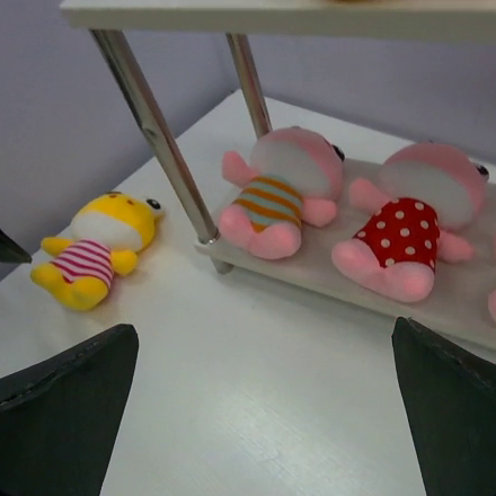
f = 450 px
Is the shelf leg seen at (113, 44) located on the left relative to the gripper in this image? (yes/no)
yes
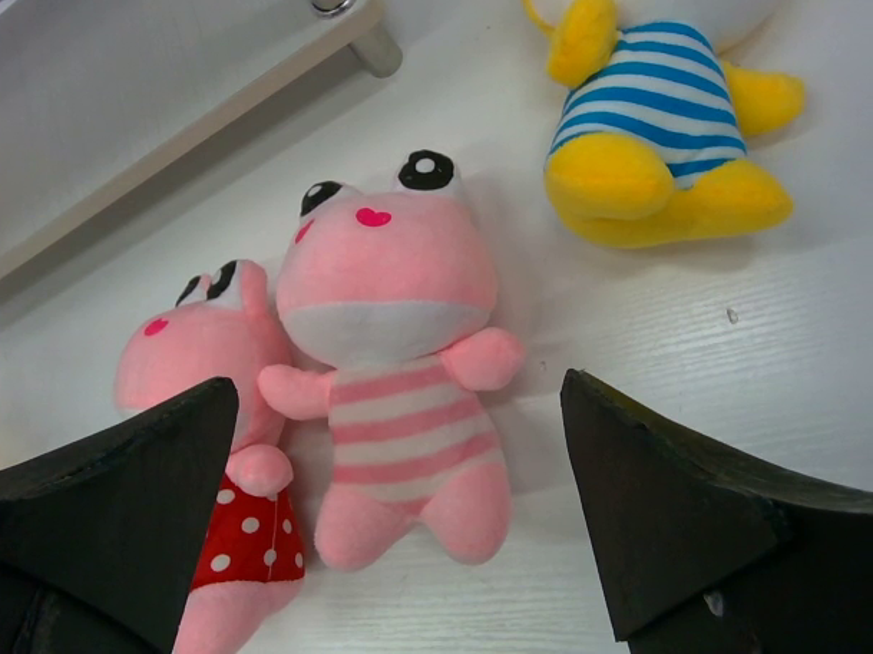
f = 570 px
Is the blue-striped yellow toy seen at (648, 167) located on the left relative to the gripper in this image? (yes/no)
no
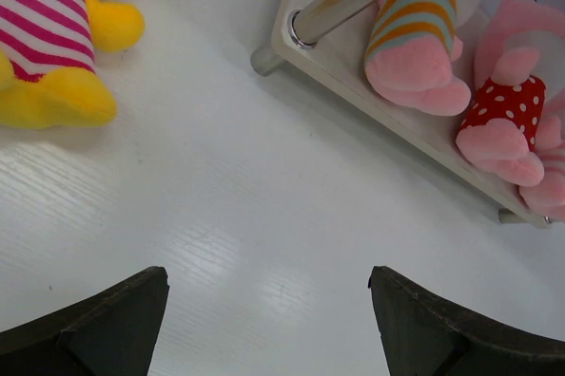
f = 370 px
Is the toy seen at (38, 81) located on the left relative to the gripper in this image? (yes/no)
yes
